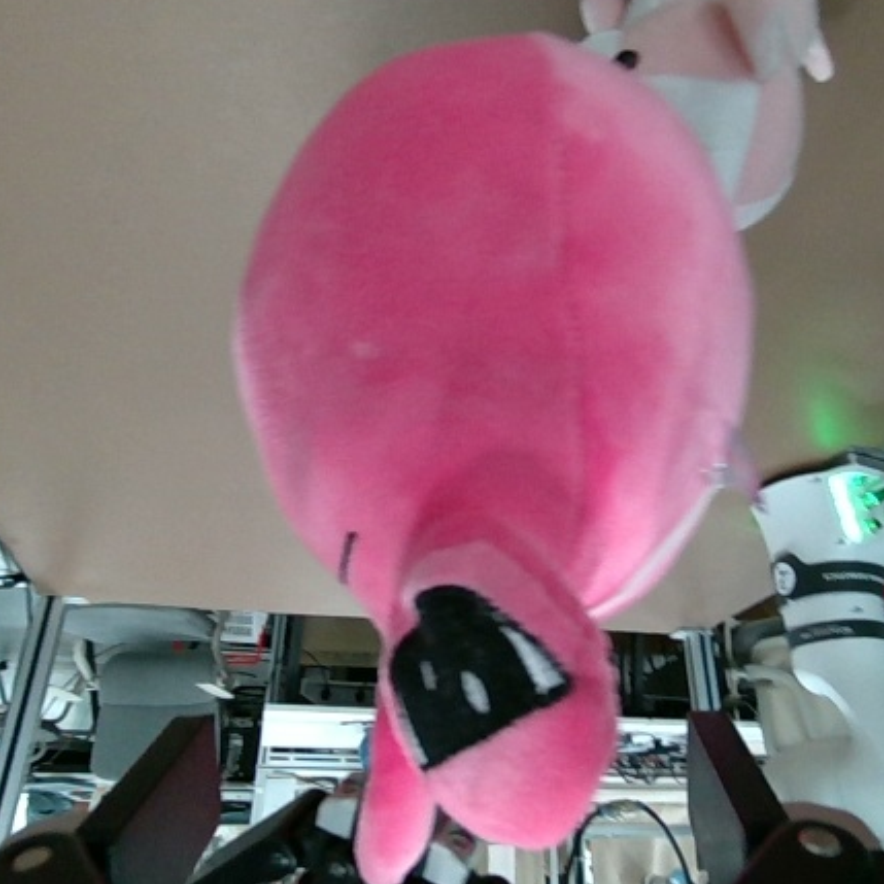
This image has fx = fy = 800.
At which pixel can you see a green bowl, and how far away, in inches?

Not in frame.

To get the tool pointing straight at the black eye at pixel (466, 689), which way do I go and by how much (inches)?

0.1 to the right, 0.3 up

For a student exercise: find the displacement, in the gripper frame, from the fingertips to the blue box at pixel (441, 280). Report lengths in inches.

Not in frame.

